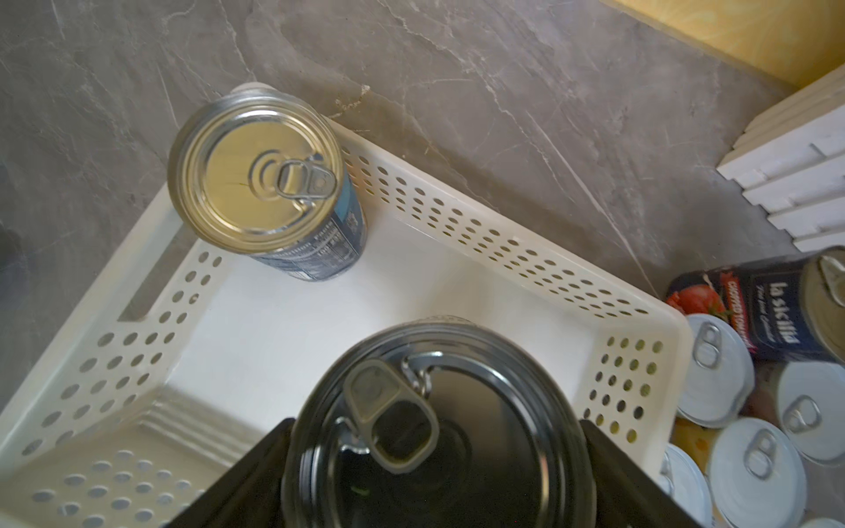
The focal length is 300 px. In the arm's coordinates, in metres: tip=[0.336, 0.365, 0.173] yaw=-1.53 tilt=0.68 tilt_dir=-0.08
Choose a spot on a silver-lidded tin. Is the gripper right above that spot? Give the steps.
Silver-lidded tin: at (262, 193)
Spot straight below the gripper: (433, 435)
Gap right in the image ≈ -0.086 m
Gap up in the image ≈ 0.097 m
Image right, in the arm's axes = (cos(yaw), sin(yaw)) = (cos(-1.53), sin(-1.53)) = (0.041, -0.999)
Image up, in the arm's axes = (-sin(yaw), cos(yaw)) = (0.999, 0.041)
Move = gap right * image right + gap up * image up = -0.086 * (0.041, -0.999) + 0.097 * (0.999, 0.041) = (0.093, 0.090) m
Target = tip + move = (0.336, 0.365) + (0.093, 0.090) = (0.429, 0.455) m
Distance to move = sqrt(0.093^2 + 0.090^2) = 0.129 m
Lined up (within 0.02 m)? 0.129 >= 0.02, so no
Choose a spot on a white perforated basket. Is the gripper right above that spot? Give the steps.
White perforated basket: at (142, 404)
Spot straight below the gripper: (433, 435)
Gap right in the image ≈ -0.205 m
Gap up in the image ≈ -0.020 m (measured parallel to the ground, though from here the point appears above the landing spot)
Image right, in the arm's axes = (cos(yaw), sin(yaw)) = (cos(-1.53), sin(-1.53)) = (0.041, -0.999)
Image up, in the arm's axes = (-sin(yaw), cos(yaw)) = (0.999, 0.041)
Move = gap right * image right + gap up * image up = -0.205 * (0.041, -0.999) + (-0.020) * (0.999, 0.041) = (-0.028, 0.204) m
Target = tip + move = (0.336, 0.365) + (-0.028, 0.204) = (0.308, 0.569) m
Distance to move = sqrt((-0.028)^2 + 0.204^2) = 0.206 m
Lined up (within 0.02 m)? 0.206 >= 0.02, so no
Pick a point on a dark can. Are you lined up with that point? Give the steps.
Dark can: at (779, 299)
Spot straight below the gripper: (433, 435)
Gap right in the image ≈ 0.239 m
Gap up in the image ≈ 0.052 m
Image right, in the arm's axes = (cos(yaw), sin(yaw)) = (cos(-1.53), sin(-1.53)) = (0.041, -0.999)
Image up, in the arm's axes = (-sin(yaw), cos(yaw)) = (0.999, 0.041)
Move = gap right * image right + gap up * image up = 0.239 * (0.041, -0.999) + 0.052 * (0.999, 0.041) = (0.062, -0.237) m
Target = tip + move = (0.336, 0.365) + (0.062, -0.237) = (0.398, 0.128) m
Distance to move = sqrt(0.062^2 + (-0.237)^2) = 0.245 m
Lined up (within 0.02 m)? 0.245 >= 0.02, so no
